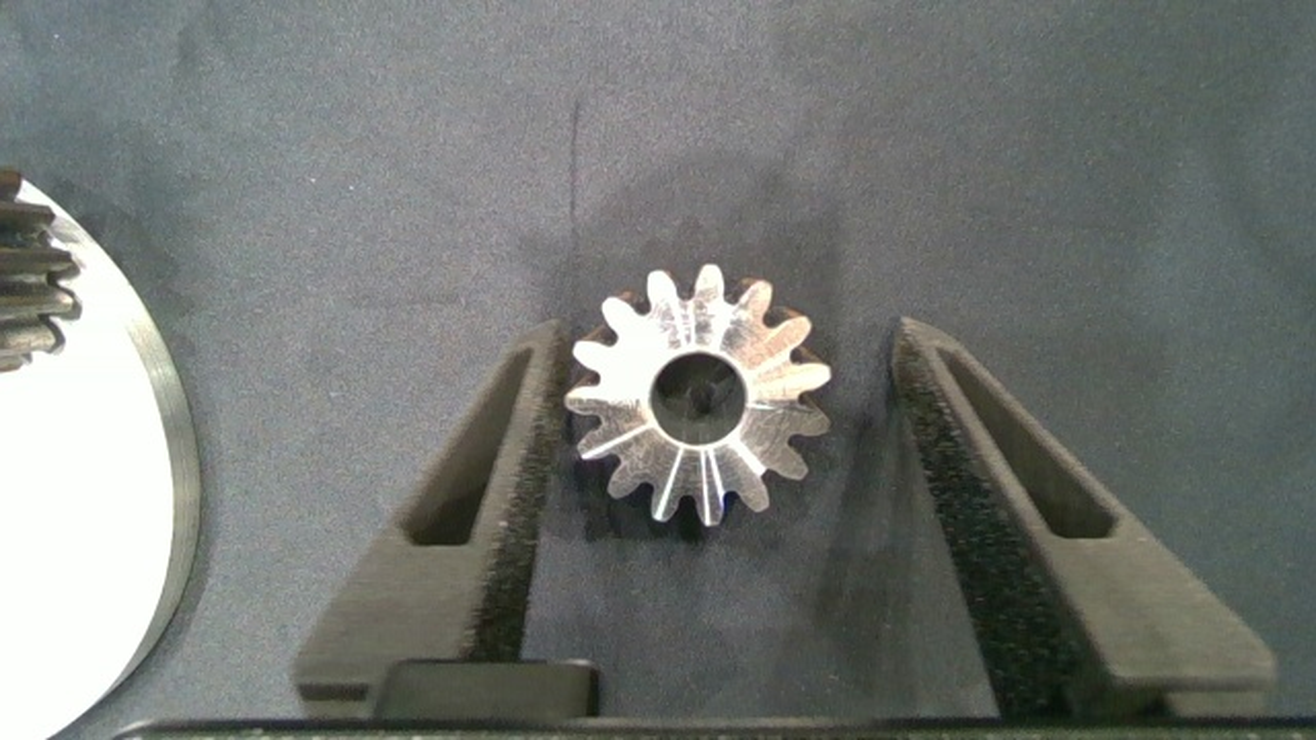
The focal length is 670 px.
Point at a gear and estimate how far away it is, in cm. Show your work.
Location: (702, 410)
Edges: (572, 390), (807, 399)
Size in the image = √((807 - 572)² + (399 - 390)²) = 235 px
Real size ≈ 3.7 cm
Distance from the camera = focal length · real size / size in the image = 670 · 3.7 / 235 = 10.5 cm
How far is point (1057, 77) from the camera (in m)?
0.118
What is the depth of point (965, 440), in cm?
9.0
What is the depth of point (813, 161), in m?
0.122
